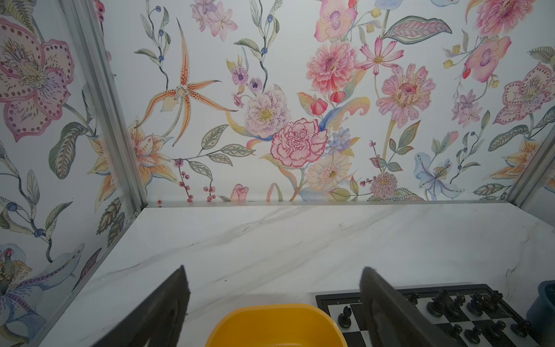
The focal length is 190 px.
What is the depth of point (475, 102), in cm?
53.6
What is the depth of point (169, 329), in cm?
8.0
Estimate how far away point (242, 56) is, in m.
0.440
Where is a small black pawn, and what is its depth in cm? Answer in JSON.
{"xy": [344, 319], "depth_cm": 28.3}
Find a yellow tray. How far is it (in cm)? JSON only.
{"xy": [299, 326], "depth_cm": 26.2}
